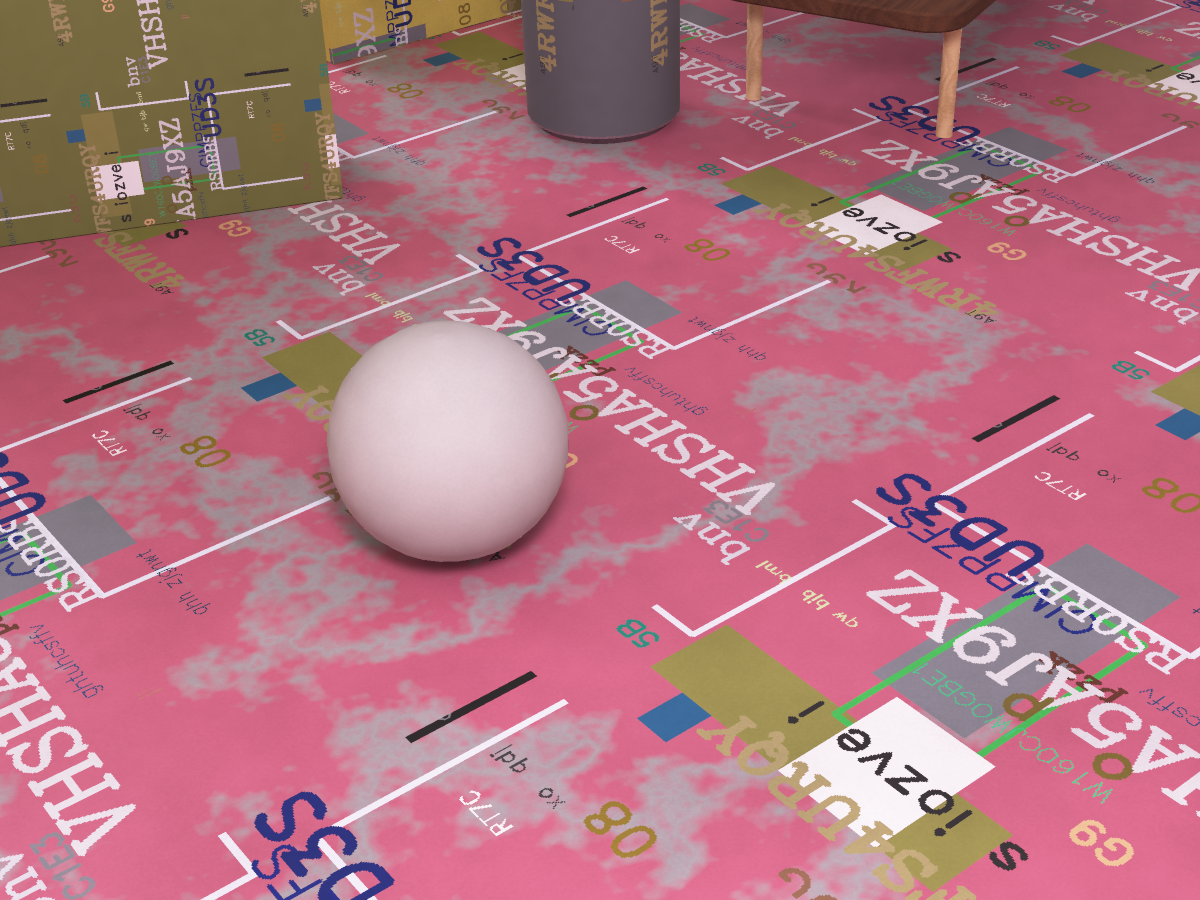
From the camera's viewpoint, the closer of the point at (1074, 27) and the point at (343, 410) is the point at (343, 410).
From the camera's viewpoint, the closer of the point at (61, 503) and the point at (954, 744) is the point at (954, 744).
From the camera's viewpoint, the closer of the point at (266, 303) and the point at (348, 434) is the point at (348, 434).
